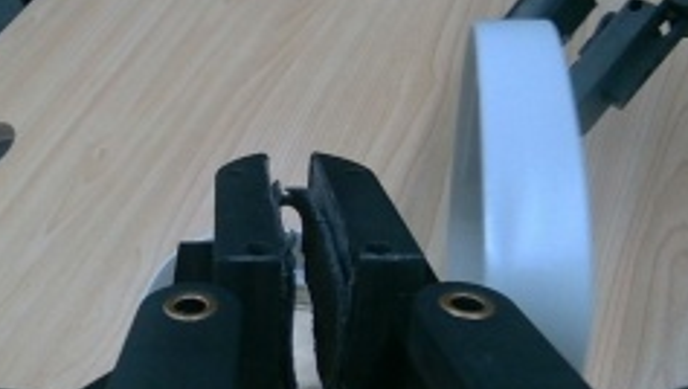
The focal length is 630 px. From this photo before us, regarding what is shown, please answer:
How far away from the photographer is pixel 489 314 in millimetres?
77

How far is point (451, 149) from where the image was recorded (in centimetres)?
33.4

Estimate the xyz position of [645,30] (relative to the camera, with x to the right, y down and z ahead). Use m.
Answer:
(0.078, -0.043, 0.181)

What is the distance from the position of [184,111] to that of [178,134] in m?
0.021

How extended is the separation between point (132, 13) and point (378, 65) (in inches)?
8.25

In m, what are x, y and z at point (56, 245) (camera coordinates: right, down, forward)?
(-0.158, 0.028, 0.327)

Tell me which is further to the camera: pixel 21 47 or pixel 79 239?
pixel 21 47

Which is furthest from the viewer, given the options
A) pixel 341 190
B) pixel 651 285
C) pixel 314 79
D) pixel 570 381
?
pixel 314 79

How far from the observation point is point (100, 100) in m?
0.405

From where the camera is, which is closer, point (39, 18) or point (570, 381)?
point (570, 381)

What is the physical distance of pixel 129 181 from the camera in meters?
0.352

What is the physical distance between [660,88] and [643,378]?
160mm

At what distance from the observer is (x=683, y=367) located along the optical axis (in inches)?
9.74

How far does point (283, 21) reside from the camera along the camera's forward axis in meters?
0.430

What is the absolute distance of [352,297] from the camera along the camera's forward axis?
0.083m

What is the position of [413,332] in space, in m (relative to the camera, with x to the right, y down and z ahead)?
(0.008, 0.017, 0.077)

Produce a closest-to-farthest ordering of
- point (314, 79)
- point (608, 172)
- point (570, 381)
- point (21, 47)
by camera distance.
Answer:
point (570, 381) → point (608, 172) → point (314, 79) → point (21, 47)

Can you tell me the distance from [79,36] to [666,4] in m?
0.407

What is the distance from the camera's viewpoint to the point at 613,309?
0.871 ft

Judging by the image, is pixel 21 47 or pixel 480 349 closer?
pixel 480 349

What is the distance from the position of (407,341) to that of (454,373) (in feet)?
0.041

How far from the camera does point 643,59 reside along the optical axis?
183 millimetres

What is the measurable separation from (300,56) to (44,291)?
0.210m
